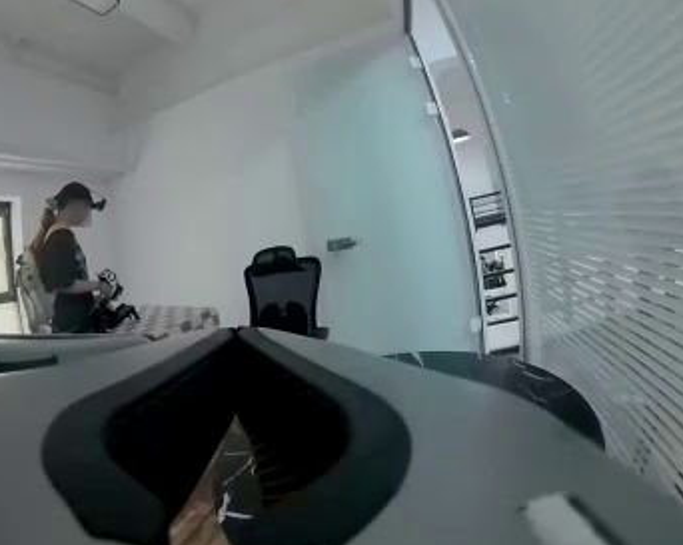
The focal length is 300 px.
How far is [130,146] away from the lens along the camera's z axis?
92.76 inches

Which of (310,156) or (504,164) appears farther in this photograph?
(310,156)

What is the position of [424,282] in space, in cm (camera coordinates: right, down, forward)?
(54.7, 7.5, 212.6)

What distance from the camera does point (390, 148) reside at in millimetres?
1979

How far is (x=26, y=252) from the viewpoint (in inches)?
40.01

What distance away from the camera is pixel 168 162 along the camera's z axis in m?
2.302

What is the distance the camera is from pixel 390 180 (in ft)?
6.642

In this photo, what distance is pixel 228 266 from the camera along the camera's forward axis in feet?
7.719

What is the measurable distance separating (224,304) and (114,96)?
263.9 cm

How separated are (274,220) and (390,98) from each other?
121.4 centimetres

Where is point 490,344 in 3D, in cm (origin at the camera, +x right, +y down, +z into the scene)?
(104.3, 52.6, 222.6)

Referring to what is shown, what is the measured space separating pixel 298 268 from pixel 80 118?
265.3 centimetres

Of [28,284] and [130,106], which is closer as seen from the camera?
[28,284]

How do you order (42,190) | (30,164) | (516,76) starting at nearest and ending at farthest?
(516,76) → (30,164) → (42,190)

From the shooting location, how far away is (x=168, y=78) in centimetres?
216.2

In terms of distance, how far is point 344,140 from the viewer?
2012 mm

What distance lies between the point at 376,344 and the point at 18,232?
3.150 meters

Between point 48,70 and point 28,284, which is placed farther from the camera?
point 48,70

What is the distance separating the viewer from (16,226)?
1681 millimetres

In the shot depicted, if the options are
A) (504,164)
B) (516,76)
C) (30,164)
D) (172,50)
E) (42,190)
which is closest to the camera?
(516,76)

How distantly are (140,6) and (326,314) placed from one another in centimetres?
292.3

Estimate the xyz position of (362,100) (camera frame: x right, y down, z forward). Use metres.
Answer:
(0.204, -1.170, 1.936)

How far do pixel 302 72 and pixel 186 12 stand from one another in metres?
1.505
